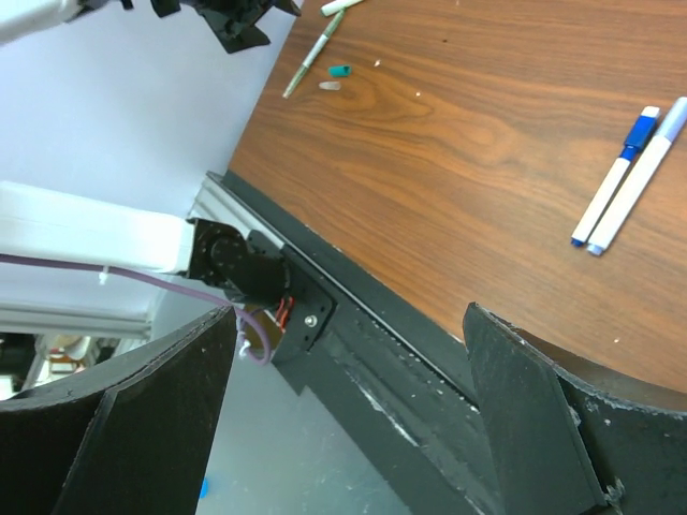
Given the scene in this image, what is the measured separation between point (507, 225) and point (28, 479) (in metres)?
0.363

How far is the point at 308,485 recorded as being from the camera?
1.471 ft

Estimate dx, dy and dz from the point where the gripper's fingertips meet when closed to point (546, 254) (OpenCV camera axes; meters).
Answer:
(0.159, -0.025, 0.192)

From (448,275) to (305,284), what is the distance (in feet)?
0.601

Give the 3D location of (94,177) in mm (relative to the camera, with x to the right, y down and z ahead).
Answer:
(-380, -128, 617)

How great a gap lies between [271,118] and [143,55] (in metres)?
0.190

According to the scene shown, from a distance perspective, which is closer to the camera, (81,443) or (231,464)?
(81,443)

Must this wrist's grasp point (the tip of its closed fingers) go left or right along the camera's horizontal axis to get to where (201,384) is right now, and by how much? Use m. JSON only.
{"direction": "left", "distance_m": 0.040}

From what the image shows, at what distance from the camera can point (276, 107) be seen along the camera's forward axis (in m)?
0.635

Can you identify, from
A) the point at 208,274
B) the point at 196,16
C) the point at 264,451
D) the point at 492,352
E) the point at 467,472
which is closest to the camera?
the point at 492,352

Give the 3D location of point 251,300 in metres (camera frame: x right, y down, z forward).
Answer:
(-0.115, 0.042, 0.485)

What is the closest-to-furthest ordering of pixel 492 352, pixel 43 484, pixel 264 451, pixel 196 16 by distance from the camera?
1. pixel 43 484
2. pixel 492 352
3. pixel 264 451
4. pixel 196 16

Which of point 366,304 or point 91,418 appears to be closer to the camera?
point 91,418

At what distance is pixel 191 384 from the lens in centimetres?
10.9

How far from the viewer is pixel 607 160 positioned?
324 millimetres

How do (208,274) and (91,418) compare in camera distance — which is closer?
(91,418)

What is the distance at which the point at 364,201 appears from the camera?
0.483 meters

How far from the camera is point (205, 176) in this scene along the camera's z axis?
2.367 ft

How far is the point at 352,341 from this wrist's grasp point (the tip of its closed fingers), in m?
0.310

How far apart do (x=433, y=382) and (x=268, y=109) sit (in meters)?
0.479

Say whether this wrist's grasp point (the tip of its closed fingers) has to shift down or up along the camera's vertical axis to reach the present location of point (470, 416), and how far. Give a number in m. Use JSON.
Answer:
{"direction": "down", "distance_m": 0.111}

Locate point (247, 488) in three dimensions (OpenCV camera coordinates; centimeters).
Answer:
(-12.7, 27.3, 50.9)

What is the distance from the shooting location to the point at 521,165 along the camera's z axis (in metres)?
0.369

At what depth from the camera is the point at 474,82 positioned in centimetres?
41.5

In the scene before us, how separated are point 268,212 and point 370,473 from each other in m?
0.363

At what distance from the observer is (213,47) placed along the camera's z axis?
0.628 m

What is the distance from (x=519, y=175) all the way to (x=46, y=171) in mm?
606
